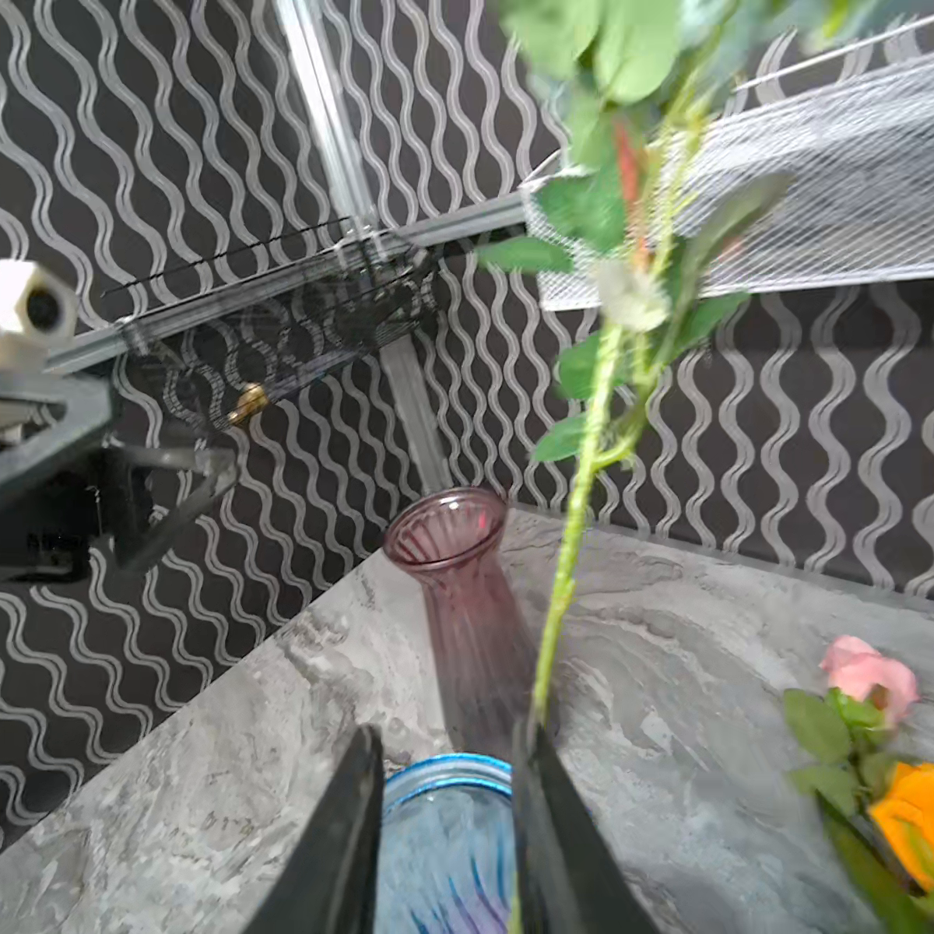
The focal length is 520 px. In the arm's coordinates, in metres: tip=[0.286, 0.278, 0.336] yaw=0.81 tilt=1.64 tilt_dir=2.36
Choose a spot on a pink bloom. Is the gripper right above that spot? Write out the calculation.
Pink bloom: pixel (855, 666)
Going straight down, the gripper lands: below the picture
Gap right in the picture ≈ 0.244 m
Gap up in the picture ≈ 0.246 m
Picture right, in the arm's axes = (cos(yaw), sin(yaw)) = (cos(0.81), sin(0.81)) = (0.689, 0.724)
Picture up, in the arm's axes = (-sin(yaw), cos(yaw)) = (-0.724, 0.689)
Move = gap right · picture right + gap up · picture up = 0.244 · (0.689, 0.724) + 0.246 · (-0.724, 0.689) = (-0.010, 0.346) m
New position = tip + move = (0.286, 0.278) + (-0.010, 0.346) = (0.276, 0.624) m
Length of the move = √((-0.010)² + 0.346²) = 0.346 m
Lined up (within 0.02 m)? 0.346 ≥ 0.02, so no
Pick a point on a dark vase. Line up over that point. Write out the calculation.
Dark vase: pixel (445, 533)
Going straight down, the gripper lands: below the picture
Gap right in the picture ≈ -0.043 m
Gap up in the picture ≈ 0.308 m
Picture right, in the arm's axes = (cos(yaw), sin(yaw)) = (cos(0.81), sin(0.81)) = (0.689, 0.724)
Picture up, in the arm's axes = (-sin(yaw), cos(yaw)) = (-0.724, 0.689)
Move = gap right · picture right + gap up · picture up = -0.043 · (0.689, 0.724) + 0.308 · (-0.724, 0.689) = (-0.253, 0.181) m
New position = tip + move = (0.286, 0.278) + (-0.253, 0.181) = (0.033, 0.459) m
Length of the move = √((-0.253)² + 0.181²) = 0.311 m
Lined up before the move (within 0.02 m)? 0.311 ≥ 0.02, so no
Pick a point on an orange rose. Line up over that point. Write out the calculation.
Orange rose: pixel (933, 805)
Going straight down, the gripper lands: below the picture
Gap right in the picture ≈ 0.220 m
Gap up in the picture ≈ 0.146 m
Picture right, in the arm's axes = (cos(yaw), sin(yaw)) = (cos(0.81), sin(0.81)) = (0.689, 0.724)
Picture up, in the arm's axes = (-sin(yaw), cos(yaw)) = (-0.724, 0.689)
Move = gap right · picture right + gap up · picture up = 0.220 · (0.689, 0.724) + 0.146 · (-0.724, 0.689) = (0.046, 0.260) m
New position = tip + move = (0.286, 0.278) + (0.046, 0.260) = (0.332, 0.538) m
Length of the move = √(0.046² + 0.260²) = 0.264 m
Lined up before the move (within 0.02 m)? 0.264 ≥ 0.02, so no
